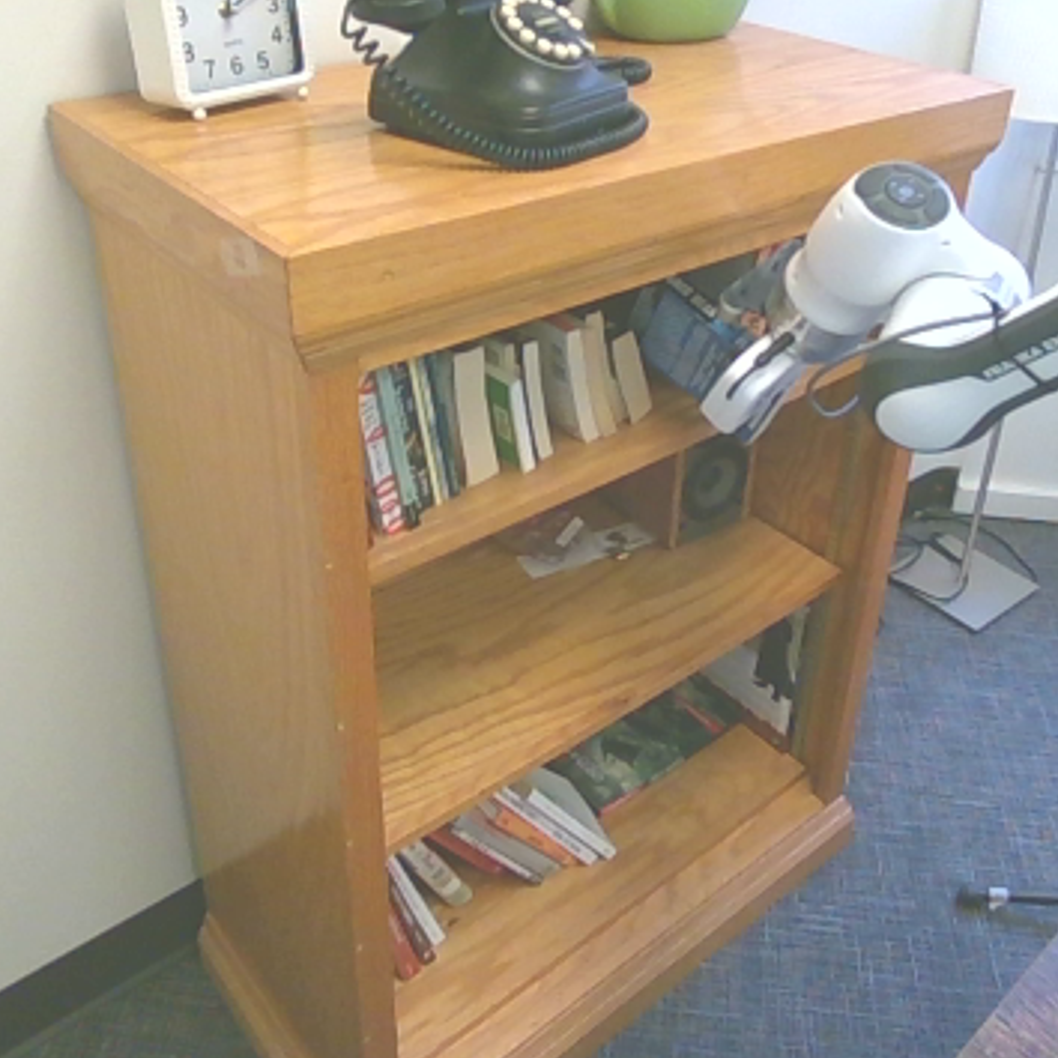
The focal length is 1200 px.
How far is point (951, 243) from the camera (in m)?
0.874
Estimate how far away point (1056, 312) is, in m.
0.765
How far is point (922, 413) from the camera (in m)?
0.849
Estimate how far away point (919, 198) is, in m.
0.869
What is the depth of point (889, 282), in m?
0.897
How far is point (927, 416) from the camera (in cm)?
84.9
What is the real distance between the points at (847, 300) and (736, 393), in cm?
12.1
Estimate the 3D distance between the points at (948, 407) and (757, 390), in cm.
18.0
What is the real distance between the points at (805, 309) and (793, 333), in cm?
3.0
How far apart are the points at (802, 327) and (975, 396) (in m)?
0.176
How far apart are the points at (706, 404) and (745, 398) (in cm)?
4.5
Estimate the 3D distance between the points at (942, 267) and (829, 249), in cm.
8.4
